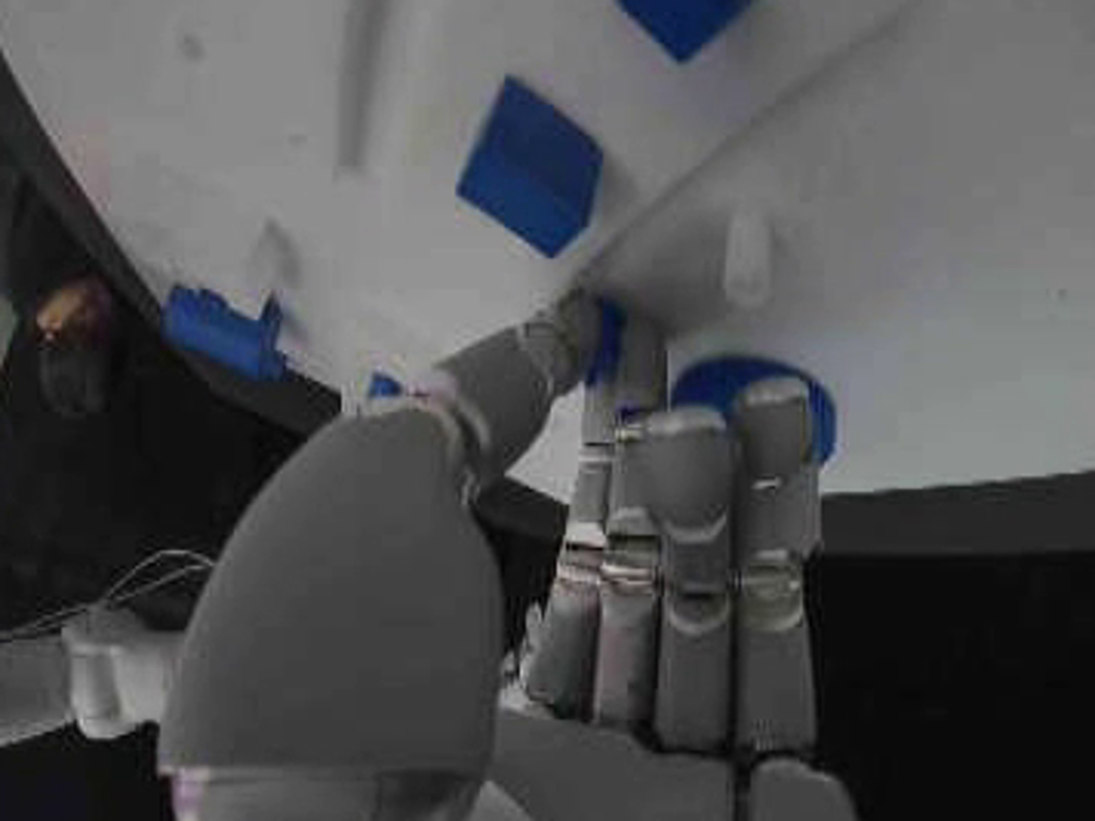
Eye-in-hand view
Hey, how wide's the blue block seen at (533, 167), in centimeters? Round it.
A gripper closing on the blue block seen at (533, 167) needs an opening of about 2 centimeters.
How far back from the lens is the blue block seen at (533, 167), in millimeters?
The estimated depth of the blue block seen at (533, 167) from the camera is 58 millimeters.
